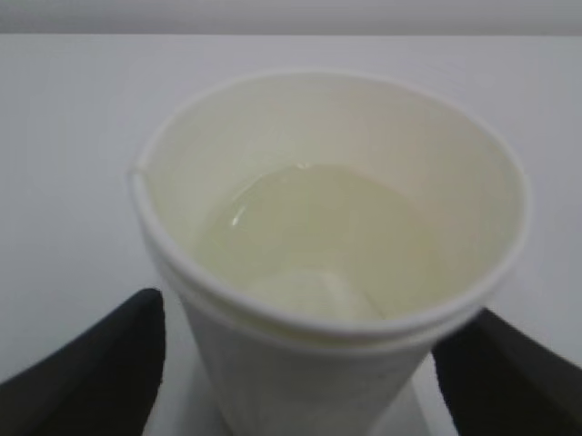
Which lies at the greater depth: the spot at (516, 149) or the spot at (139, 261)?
the spot at (516, 149)
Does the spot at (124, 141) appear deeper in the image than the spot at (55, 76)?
no
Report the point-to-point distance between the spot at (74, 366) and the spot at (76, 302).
around 9.2 cm
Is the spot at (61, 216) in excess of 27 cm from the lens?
no
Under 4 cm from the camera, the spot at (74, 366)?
no
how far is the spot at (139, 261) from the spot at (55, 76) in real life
around 17.2 cm
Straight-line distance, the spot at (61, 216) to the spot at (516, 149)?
around 23.5 cm
